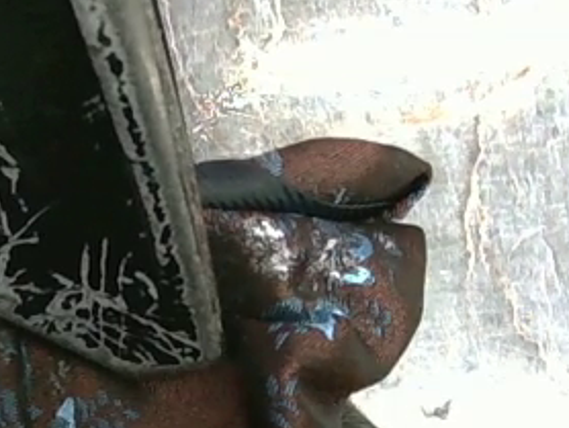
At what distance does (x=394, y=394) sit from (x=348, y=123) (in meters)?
0.052

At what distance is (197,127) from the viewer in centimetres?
15.0

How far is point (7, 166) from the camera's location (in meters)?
0.072

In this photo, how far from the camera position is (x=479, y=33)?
15.5 cm

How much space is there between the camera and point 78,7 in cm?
6.1

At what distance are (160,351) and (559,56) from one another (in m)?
0.104

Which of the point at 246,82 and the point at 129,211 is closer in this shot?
the point at 129,211

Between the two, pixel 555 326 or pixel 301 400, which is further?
pixel 555 326

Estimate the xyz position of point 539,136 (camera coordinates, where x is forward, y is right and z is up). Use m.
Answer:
(0.156, 0.047, 0.014)

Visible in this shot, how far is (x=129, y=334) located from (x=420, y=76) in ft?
0.291

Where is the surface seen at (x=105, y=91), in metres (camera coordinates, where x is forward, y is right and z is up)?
(0.067, -0.015, 0.010)

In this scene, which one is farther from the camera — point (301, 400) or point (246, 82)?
point (246, 82)

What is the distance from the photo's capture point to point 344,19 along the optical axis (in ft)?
0.500

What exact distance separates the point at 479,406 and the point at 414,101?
5.9cm

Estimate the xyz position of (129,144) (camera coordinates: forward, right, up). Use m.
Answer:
(0.071, -0.014, 0.006)

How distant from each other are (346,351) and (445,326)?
0.064 metres

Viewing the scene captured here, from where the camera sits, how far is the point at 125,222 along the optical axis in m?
0.077

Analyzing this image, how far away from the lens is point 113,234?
0.078 metres

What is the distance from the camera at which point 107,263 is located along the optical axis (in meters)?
0.080

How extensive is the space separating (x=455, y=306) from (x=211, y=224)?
7.6cm

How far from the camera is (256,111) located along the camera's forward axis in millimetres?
151
